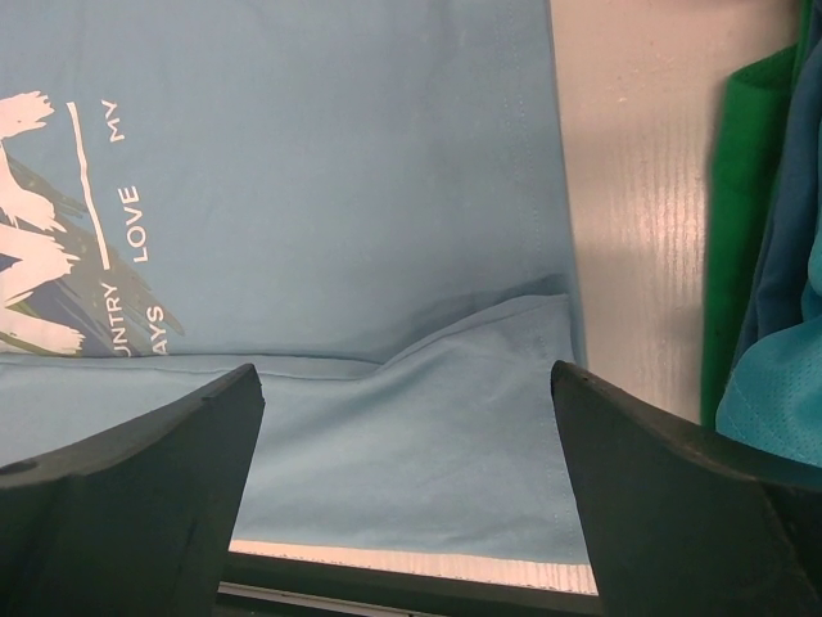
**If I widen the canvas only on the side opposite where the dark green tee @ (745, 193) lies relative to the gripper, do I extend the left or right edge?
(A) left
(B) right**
A

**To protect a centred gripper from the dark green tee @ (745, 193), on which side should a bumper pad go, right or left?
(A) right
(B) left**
A

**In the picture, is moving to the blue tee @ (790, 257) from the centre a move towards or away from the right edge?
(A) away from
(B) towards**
B

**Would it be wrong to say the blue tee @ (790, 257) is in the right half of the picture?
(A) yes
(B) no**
B

